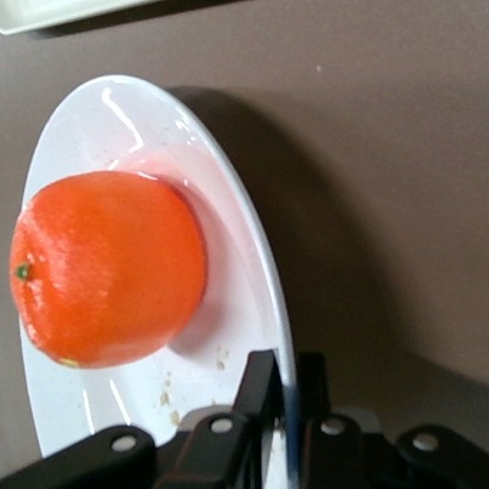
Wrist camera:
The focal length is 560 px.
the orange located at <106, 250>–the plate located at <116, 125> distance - 5 centimetres.
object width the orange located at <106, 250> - 6 centimetres.
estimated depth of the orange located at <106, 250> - 18 centimetres.
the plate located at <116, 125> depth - 20 centimetres.
